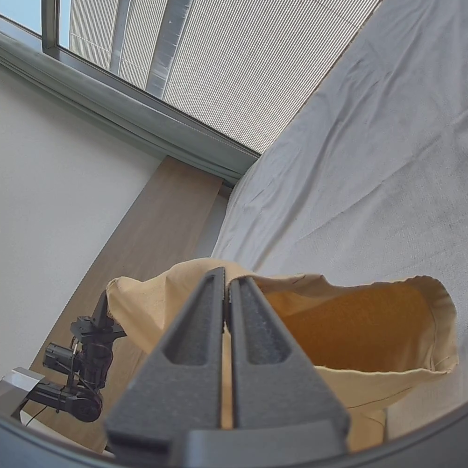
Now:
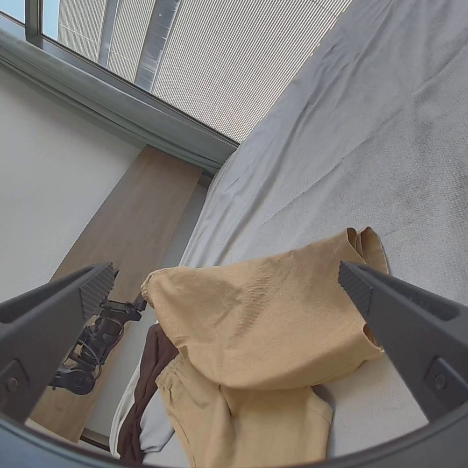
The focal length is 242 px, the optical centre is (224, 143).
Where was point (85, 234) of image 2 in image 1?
[108, 246]
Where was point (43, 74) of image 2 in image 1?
[61, 86]
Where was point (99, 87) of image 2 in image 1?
[119, 99]
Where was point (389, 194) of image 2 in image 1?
[433, 219]
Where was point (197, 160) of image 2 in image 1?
[217, 170]
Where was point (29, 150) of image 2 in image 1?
[49, 162]
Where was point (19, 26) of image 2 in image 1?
[36, 38]
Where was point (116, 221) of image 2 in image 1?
[139, 233]
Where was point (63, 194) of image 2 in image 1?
[85, 206]
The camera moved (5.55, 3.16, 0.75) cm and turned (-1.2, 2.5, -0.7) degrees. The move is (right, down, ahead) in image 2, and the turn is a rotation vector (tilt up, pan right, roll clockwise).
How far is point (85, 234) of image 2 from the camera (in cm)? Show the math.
Same point in image 1: (108, 246)
Lens distortion: too large to triangulate
Estimated depth ≈ 100.5 cm
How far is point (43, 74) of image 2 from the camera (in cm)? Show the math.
Same point in image 1: (61, 86)
Lens distortion: too large to triangulate
Estimated depth ≈ 130.2 cm
